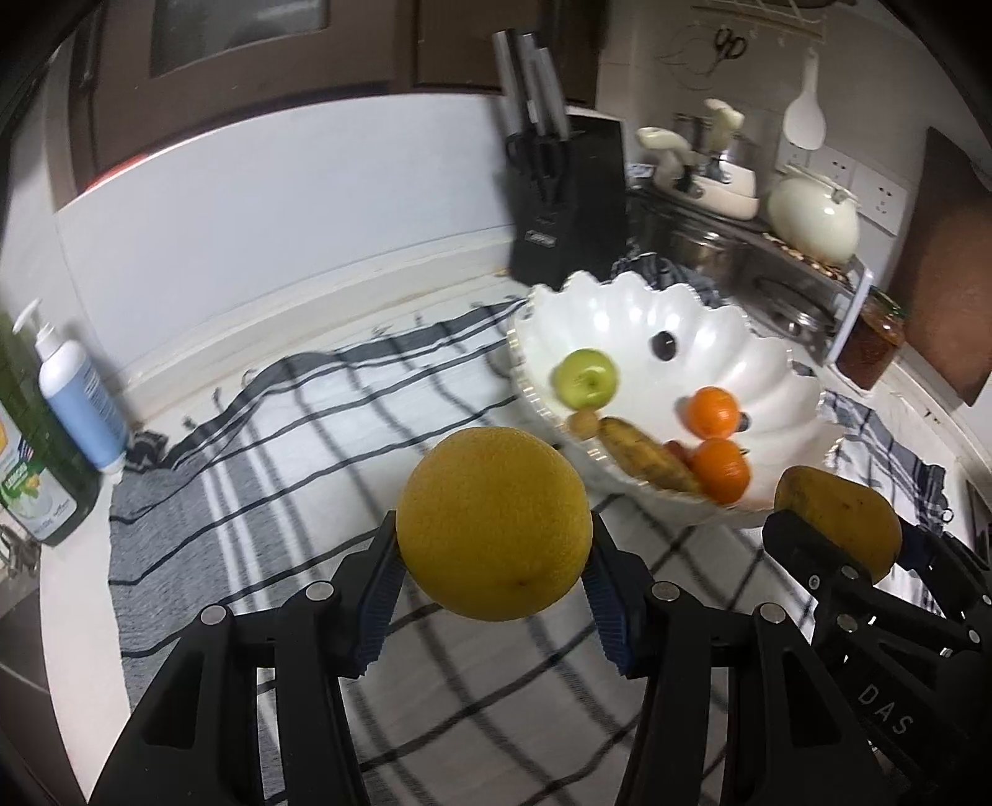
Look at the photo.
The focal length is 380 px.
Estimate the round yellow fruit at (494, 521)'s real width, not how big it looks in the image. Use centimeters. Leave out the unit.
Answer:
4.9
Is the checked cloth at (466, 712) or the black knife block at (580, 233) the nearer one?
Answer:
checked cloth
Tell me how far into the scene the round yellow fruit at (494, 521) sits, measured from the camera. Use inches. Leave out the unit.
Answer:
3.2
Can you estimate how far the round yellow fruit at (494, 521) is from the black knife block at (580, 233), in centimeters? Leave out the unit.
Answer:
41.8
